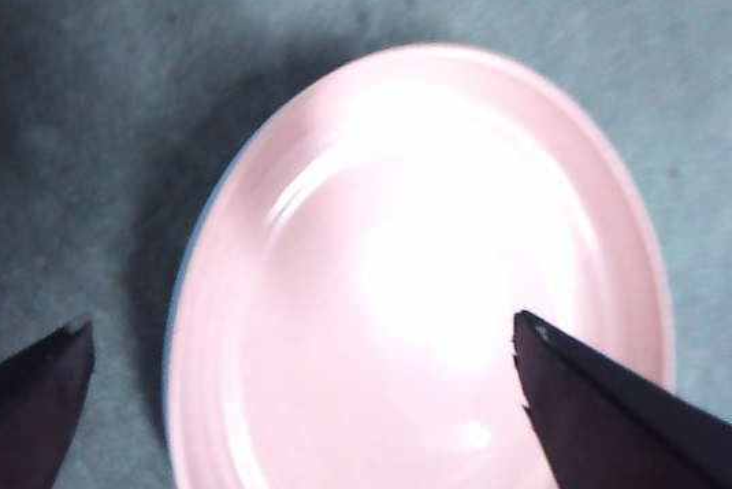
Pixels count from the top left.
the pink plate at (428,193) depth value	9.2 inches
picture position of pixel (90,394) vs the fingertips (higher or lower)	lower
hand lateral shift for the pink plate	right: 1.8 inches
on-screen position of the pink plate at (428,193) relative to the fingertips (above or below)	above
